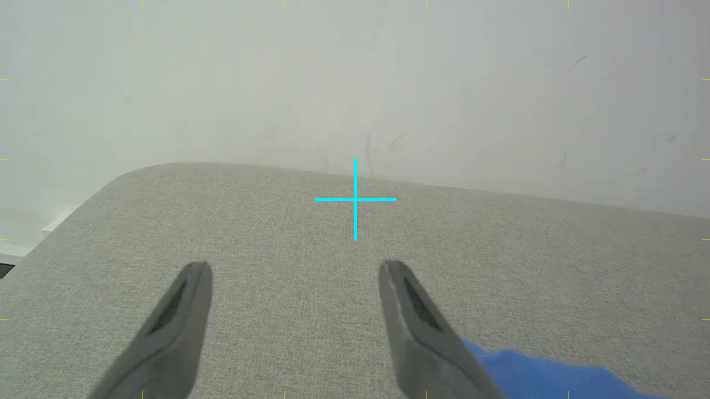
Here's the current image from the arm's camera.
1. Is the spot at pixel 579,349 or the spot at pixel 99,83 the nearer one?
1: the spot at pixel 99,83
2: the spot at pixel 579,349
2
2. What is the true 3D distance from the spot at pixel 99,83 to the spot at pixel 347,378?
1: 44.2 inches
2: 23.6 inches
2
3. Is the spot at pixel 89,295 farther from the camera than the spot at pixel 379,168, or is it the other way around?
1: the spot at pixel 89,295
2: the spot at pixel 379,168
2
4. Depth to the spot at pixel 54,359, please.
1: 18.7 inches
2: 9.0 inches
2
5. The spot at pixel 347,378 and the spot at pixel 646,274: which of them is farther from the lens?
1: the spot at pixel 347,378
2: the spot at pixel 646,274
2
